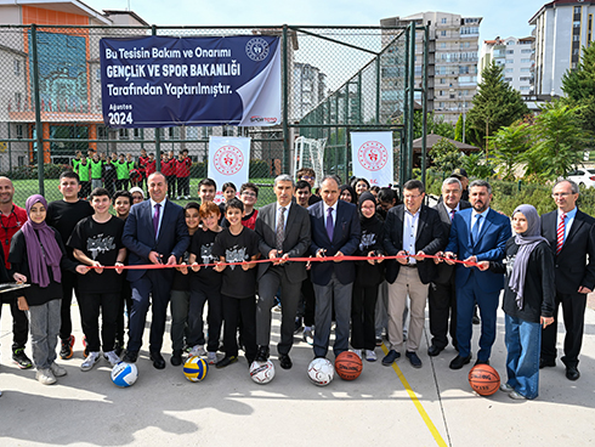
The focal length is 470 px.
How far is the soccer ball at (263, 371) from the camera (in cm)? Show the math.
Edge pixels: (249, 372), (275, 372)
True size: about 25.2 cm
Apparent size = 275 - 249 = 26 px
Depth = focal length * true size / apparent size = 470 * 25.2 / 26 = 455.5 cm
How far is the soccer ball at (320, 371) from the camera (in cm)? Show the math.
Edge pixels: (320, 357), (320, 386)
True size: about 28.2 cm
Apparent size = 386 - 357 = 29 px
Depth = focal length * true size / apparent size = 470 * 28.2 / 29 = 457.0 cm
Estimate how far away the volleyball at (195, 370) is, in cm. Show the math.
Edge pixels: (195, 356), (195, 382)
True size: about 26.2 cm
Apparent size = 382 - 356 = 26 px
Depth = focal length * true size / apparent size = 470 * 26.2 / 26 = 473.6 cm
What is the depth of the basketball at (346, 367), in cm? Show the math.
Edge pixels: (347, 350), (347, 381)
True size: about 30.9 cm
Apparent size = 381 - 350 = 31 px
Depth = focal length * true size / apparent size = 470 * 30.9 / 31 = 468.5 cm
